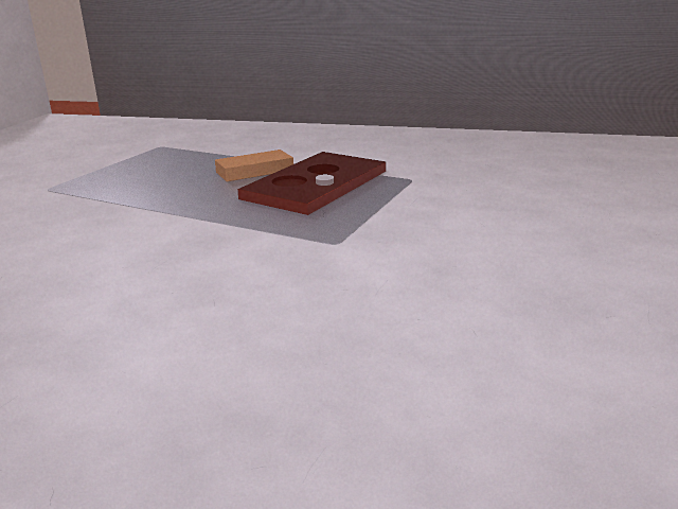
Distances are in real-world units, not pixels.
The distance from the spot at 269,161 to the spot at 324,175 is 10.1 centimeters.
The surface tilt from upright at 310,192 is 90°.
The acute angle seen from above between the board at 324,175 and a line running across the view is 57°.
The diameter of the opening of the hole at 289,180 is 4.4 centimeters.
